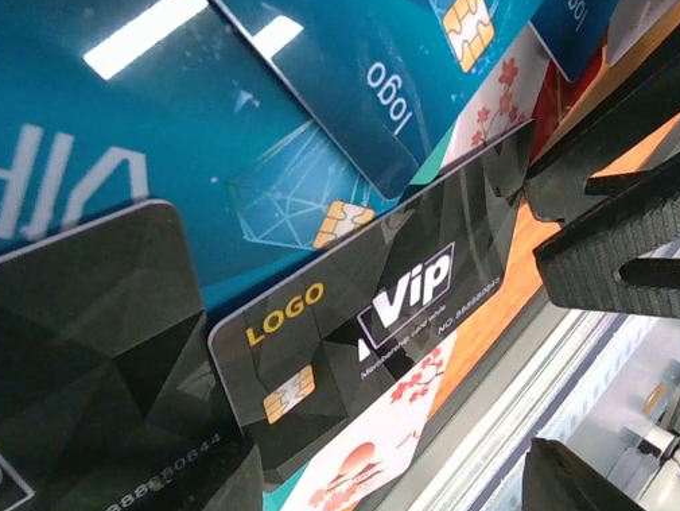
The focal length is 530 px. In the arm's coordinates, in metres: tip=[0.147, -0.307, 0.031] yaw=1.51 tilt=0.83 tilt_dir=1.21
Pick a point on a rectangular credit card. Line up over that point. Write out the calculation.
Rectangular credit card: at (313, 351)
Where the gripper would land: (316, 401)
Error right in the image ≈ 0.000 m
Error up in the image ≈ 0.015 m
Image right, in the arm's axes = (cos(yaw), sin(yaw)) = (cos(1.51), sin(1.51)) = (0.061, 0.998)
Image up, in the arm's axes = (-sin(yaw), cos(yaw)) = (-0.998, 0.061)
Move = error right · image right + error up · image up = 0.000 · (0.061, 0.998) + 0.015 · (-0.998, 0.061) = (-0.015, 0.001) m
New position = tip + move = (0.147, -0.307) + (-0.015, 0.001) = (0.132, -0.306) m
Length of the move = √((-0.015)² + 0.001²) = 0.015 m
Lined up already (within 0.02 m)? 0.015 < 0.02, so yes
